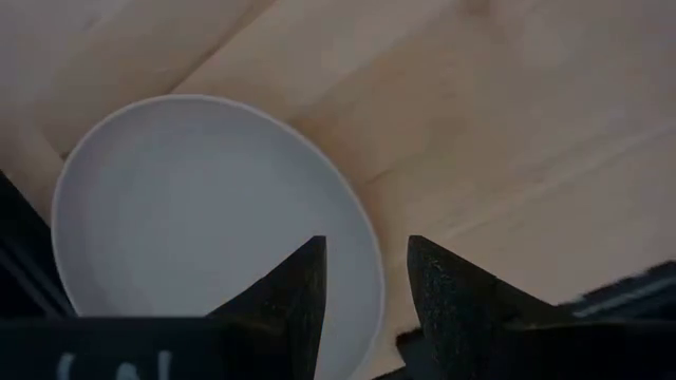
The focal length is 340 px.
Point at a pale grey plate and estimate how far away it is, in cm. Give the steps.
Location: (201, 232)
Opposite edges: (58, 181), (382, 269)
Size in the image = sqrt((382 - 58)^2 + (269 - 181)^2) = 336 px
True size ≈ 18.7 cm
Depth = focal length * true size / size in the image = 340 * 18.7 / 336 = 18.9 cm
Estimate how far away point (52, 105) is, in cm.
19.5
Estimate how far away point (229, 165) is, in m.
0.189
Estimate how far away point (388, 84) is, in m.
0.165
